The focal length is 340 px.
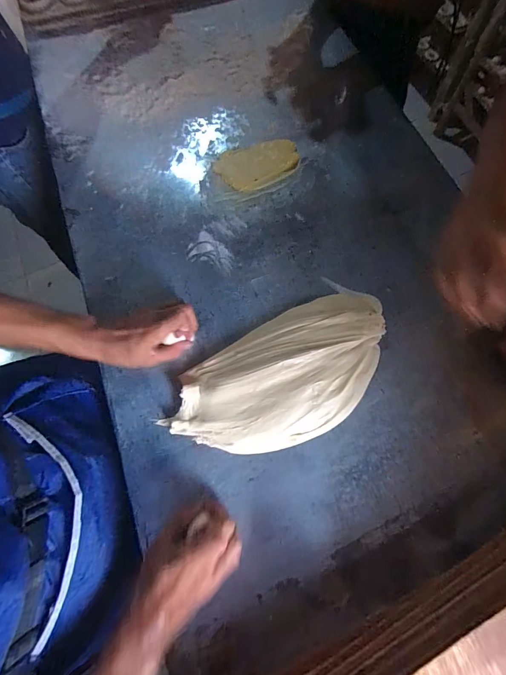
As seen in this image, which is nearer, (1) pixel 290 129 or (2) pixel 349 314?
(2) pixel 349 314

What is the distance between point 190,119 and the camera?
0.596m

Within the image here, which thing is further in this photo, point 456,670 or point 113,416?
point 113,416

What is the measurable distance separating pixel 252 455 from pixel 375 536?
17.2 centimetres

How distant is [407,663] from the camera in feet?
1.172

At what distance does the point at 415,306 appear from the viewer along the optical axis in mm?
492

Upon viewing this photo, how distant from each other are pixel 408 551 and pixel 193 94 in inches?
31.25

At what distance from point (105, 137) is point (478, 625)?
85.1 cm

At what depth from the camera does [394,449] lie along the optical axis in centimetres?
45.8

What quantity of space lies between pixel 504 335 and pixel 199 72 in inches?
28.19

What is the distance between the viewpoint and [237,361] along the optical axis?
1.548 ft

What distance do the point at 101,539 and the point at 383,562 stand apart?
0.318 metres

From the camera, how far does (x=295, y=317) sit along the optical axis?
1.591 ft

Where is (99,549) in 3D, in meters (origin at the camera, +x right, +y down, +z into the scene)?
(-0.161, 0.217, 0.428)

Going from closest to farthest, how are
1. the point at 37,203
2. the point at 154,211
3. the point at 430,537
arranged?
the point at 430,537, the point at 154,211, the point at 37,203

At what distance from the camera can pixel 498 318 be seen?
371 mm

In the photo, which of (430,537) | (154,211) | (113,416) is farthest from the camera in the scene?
(154,211)

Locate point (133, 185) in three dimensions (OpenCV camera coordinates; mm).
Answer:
(-207, -273, 570)

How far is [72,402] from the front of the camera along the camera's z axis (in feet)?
1.640

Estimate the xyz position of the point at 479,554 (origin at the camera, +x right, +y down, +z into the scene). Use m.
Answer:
(0.258, 0.236, 0.410)

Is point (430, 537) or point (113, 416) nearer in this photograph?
point (430, 537)

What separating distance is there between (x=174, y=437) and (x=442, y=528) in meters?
0.348

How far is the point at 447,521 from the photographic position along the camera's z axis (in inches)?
17.11
